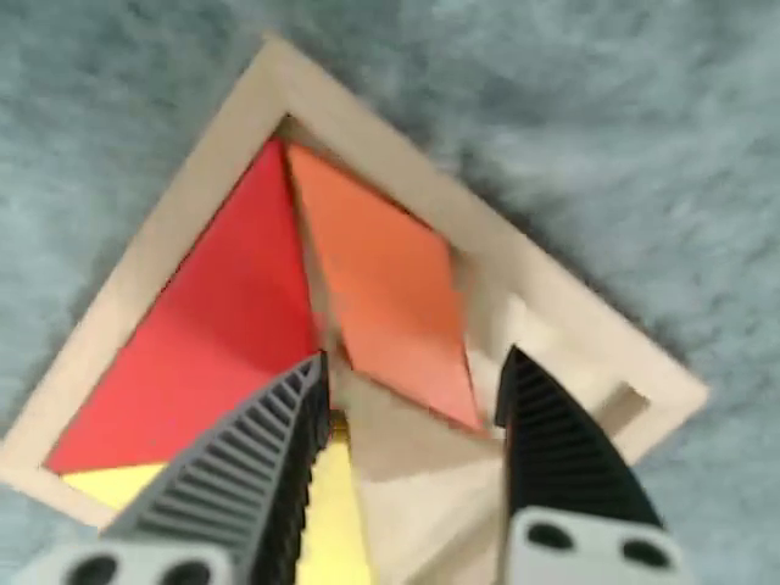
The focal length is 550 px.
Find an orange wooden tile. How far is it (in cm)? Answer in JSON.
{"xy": [385, 265], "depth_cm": 11.8}
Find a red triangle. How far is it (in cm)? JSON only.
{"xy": [228, 323], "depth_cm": 12.4}
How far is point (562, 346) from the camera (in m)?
0.131
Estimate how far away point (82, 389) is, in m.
0.130
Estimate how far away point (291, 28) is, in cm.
10.3
